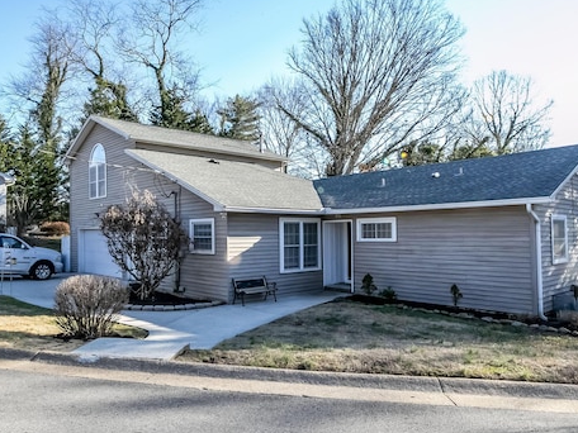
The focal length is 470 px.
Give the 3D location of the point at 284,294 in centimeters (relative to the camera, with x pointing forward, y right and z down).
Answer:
(1365, -12, 227)

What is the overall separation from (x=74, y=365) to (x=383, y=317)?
245 inches

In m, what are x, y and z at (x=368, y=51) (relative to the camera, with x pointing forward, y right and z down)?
(30.77, 5.31, -11.05)

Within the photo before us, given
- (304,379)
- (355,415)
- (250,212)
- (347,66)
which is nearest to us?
(355,415)

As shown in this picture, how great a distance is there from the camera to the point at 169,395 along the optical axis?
5.52 meters

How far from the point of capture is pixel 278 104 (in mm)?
35796

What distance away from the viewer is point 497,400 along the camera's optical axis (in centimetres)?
527

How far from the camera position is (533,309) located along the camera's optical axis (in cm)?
1038

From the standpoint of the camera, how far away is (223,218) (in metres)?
12.4

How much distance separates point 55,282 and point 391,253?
1160 centimetres

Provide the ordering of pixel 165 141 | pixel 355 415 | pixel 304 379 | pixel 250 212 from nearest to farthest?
pixel 355 415 < pixel 304 379 < pixel 250 212 < pixel 165 141

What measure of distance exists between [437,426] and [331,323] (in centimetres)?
509

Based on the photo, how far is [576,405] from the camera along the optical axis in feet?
16.7

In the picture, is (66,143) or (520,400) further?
(66,143)

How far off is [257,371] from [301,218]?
27.4 ft

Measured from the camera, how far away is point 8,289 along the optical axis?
14.6 meters

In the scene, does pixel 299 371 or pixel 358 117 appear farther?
pixel 358 117

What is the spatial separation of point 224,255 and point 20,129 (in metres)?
26.3

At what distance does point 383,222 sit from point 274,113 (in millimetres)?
25886

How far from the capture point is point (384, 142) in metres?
32.4

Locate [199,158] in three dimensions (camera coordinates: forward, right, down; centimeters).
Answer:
(1754, -332, -216)

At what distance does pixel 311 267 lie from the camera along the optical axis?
14541 millimetres
